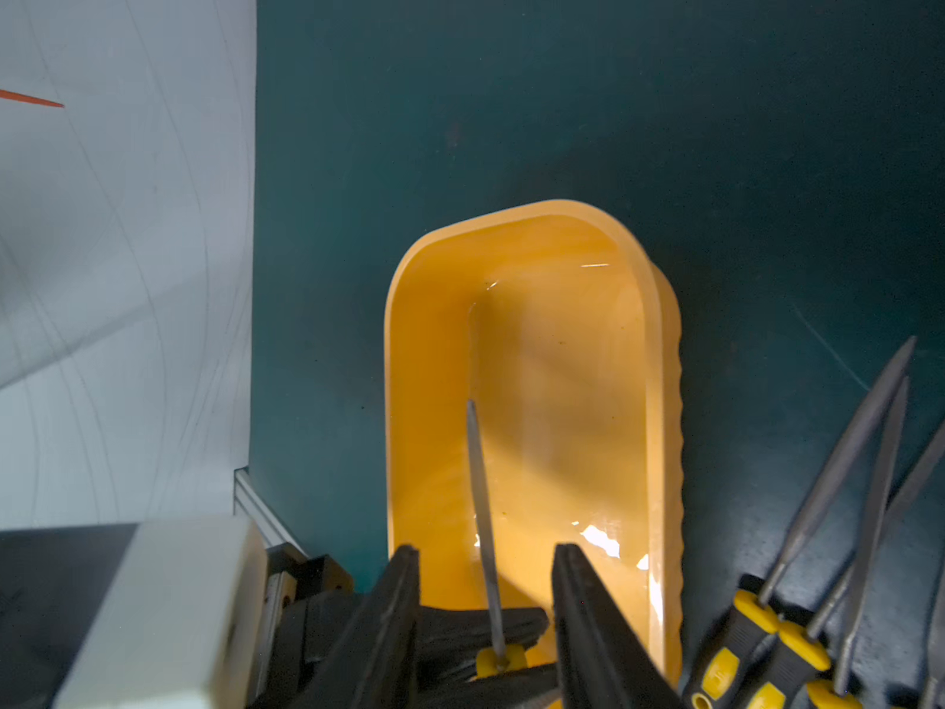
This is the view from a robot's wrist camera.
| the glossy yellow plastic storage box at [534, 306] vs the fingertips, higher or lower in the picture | higher |
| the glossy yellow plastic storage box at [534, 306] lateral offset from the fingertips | right by 41 mm |
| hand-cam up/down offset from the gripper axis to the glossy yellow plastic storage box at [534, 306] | up by 1 mm |
